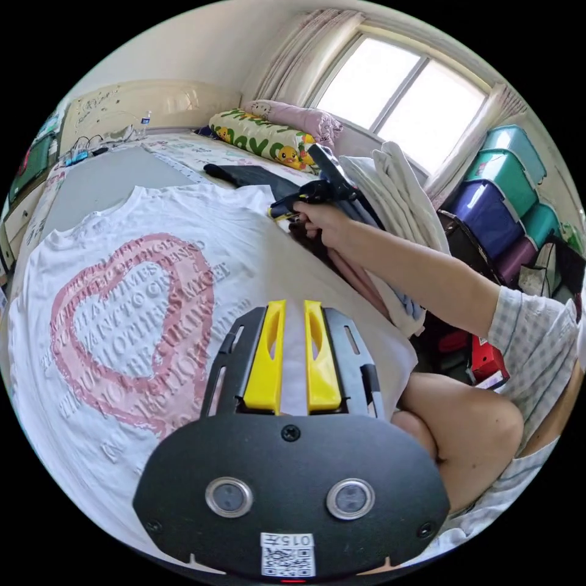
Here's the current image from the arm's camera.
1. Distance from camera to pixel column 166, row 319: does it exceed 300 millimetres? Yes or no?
no
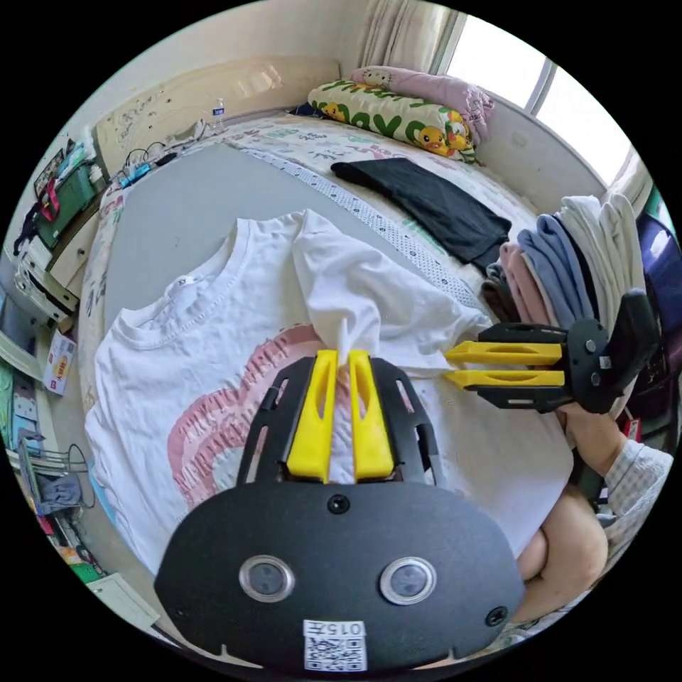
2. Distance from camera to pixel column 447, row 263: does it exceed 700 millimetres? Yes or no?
no
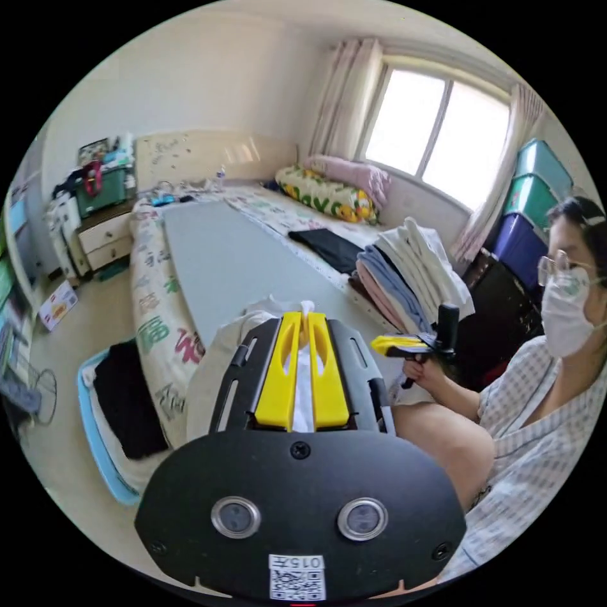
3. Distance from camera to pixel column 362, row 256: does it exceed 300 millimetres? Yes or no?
yes
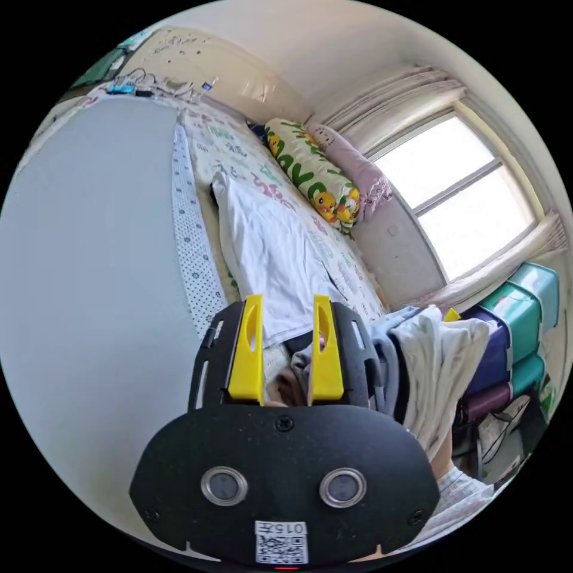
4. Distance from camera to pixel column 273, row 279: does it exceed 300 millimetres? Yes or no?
yes
